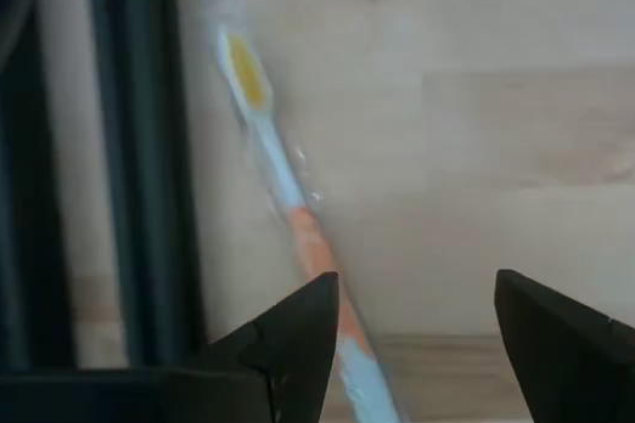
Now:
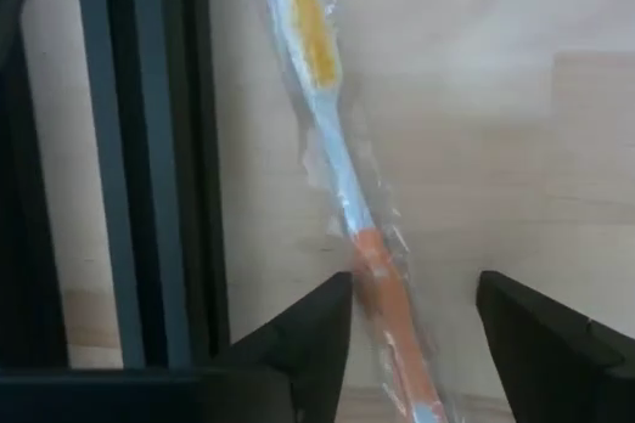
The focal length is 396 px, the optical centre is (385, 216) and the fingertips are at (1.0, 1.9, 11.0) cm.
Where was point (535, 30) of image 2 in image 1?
[408, 61]
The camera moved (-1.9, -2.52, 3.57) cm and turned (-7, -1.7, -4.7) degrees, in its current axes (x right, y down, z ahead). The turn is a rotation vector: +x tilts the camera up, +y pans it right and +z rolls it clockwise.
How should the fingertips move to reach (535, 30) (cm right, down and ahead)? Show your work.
Same point in image 1: (408, 61)
Lens distortion: small
Corrected for the turn = (408, 61) rotated by (7, 1.7, 4.7) degrees = (437, 5)
Disparity in x = 437 − 535 = -98 px
Pixels from centre = 437 − 385 = 52 px
Depth = (focal length × move right − pixels from centre × move ahead) / disparity = (396 × (-1.9) − 52 × 3.57) / (-98) = (-752.4 − 185.64) / (-98) = -938.04 / (-98) = 9.6 cm
Right of the camera = (x − centre x) × depth / focal length = (535 − 385) × 9.6 / 396 = 3.6 cm
Down from the camera = (y − centre y) × depth / focal length = (30 − 216) × 9.6 / 396 = -4.5 cm
From the fingertips = (right, down, depth) − fingertips = (3.6, -4.5, 9.6) − (1.0, 1.9, 11.0) = (2.6, -6.4, -1.4) cm
If I closed now, would that point be between the fingertips? no
